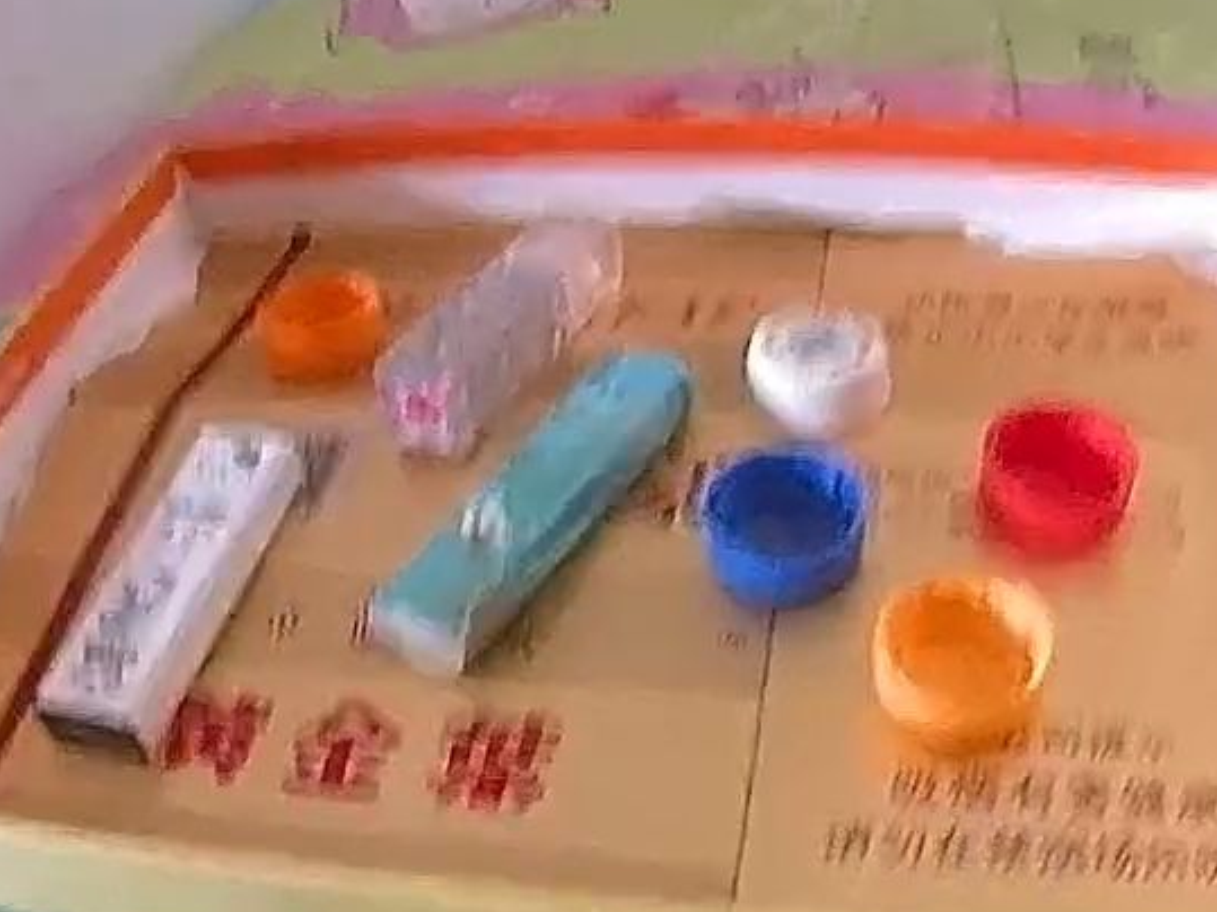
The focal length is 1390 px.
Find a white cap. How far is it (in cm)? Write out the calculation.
Location: (818, 371)
Opposite edges: (746, 372), (890, 372)
Apparent size = 890 - 746 = 144 px
Physical size ≈ 3.0 cm
Depth = focal length * physical size / apparent size = 1390 * 3.0 / 144 = 29.0 cm
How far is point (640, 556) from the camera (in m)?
0.268
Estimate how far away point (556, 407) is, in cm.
28.2
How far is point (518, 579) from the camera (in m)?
0.254
